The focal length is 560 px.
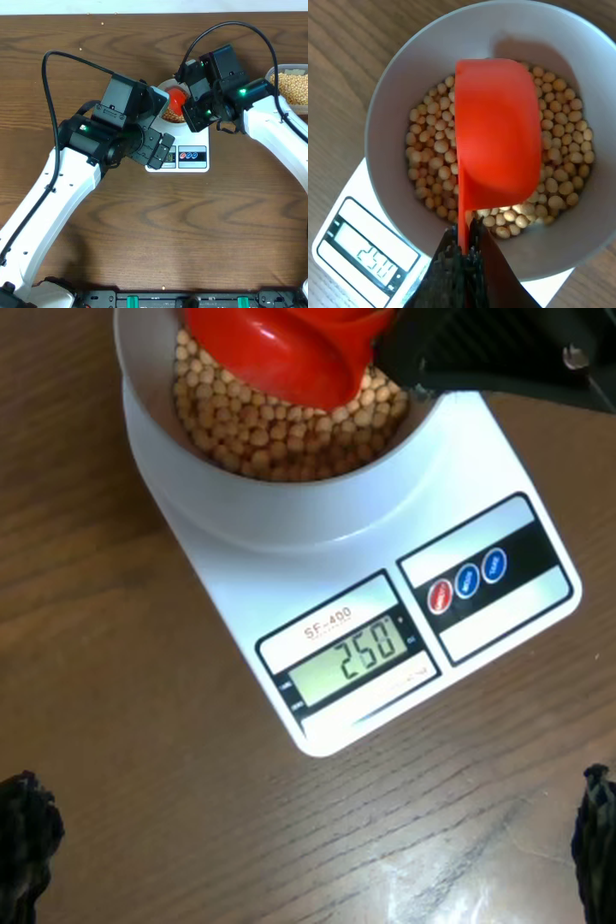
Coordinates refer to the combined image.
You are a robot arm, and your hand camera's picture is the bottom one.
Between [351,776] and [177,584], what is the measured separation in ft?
0.41

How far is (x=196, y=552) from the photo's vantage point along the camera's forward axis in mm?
243

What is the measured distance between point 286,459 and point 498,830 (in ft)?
0.65

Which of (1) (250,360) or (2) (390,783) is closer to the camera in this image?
(1) (250,360)

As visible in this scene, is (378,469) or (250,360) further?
(378,469)

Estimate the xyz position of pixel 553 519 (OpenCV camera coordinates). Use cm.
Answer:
(12.2, -4.8, 27.2)

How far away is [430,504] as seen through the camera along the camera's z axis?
0.817 feet

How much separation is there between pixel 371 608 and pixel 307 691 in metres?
0.05

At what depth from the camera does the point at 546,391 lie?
0.458 feet

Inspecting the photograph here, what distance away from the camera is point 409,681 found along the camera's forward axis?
0.25m

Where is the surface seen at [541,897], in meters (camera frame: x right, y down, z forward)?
(0.112, 0.135, 0.262)

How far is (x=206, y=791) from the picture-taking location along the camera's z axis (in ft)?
0.86

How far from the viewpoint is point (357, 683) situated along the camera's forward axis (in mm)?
249

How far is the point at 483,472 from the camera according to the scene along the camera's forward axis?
25.1 centimetres

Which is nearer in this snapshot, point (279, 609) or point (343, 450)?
point (343, 450)

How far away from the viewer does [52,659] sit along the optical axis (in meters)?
0.27

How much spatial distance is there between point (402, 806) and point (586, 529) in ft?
0.54
